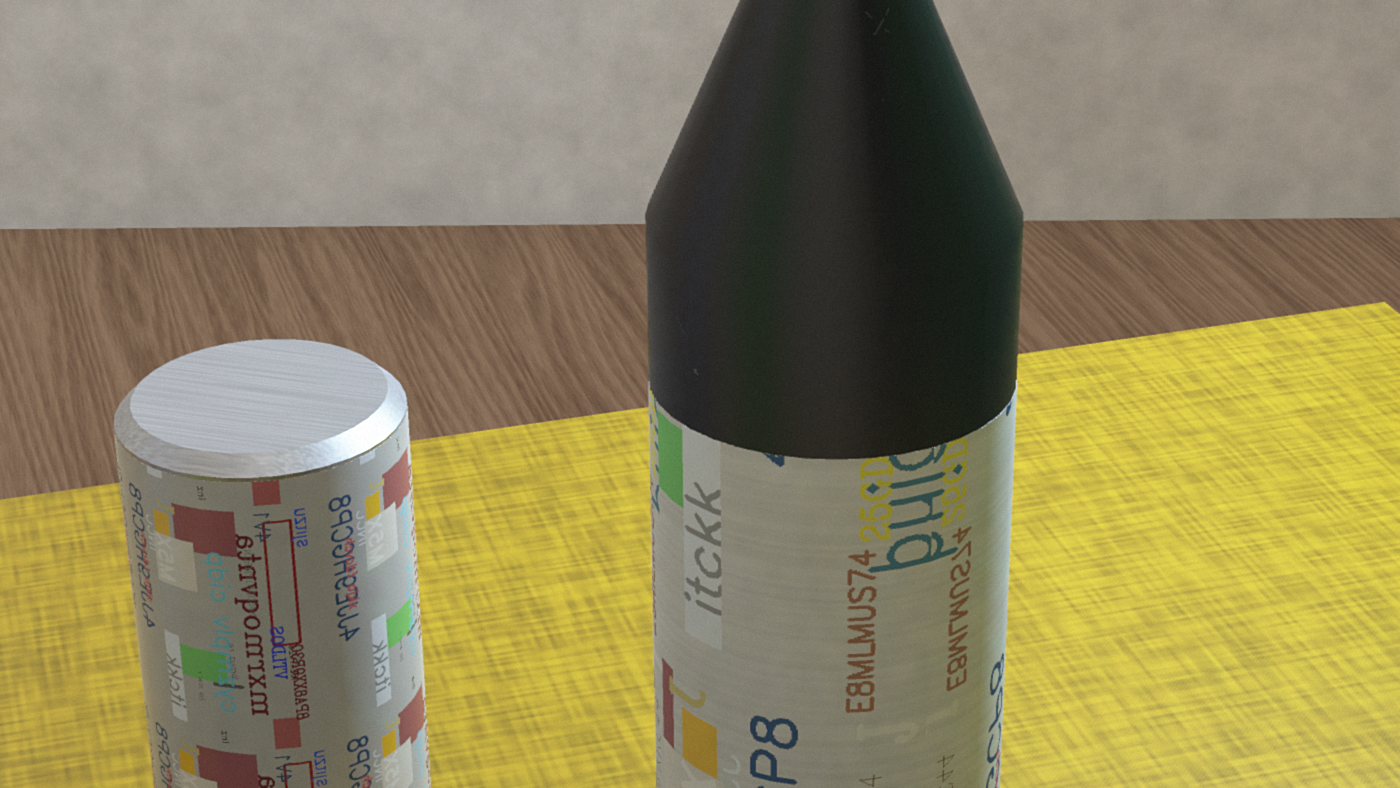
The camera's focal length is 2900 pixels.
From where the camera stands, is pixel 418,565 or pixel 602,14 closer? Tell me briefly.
Closer: pixel 418,565
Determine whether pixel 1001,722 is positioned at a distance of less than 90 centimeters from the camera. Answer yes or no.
Yes
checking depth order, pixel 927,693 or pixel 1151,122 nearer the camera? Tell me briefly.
Pixel 927,693, it seems.
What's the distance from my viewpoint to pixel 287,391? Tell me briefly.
Around 65.8 centimeters.
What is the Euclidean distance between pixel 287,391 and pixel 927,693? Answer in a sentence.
That's roughly 16.6 centimeters.
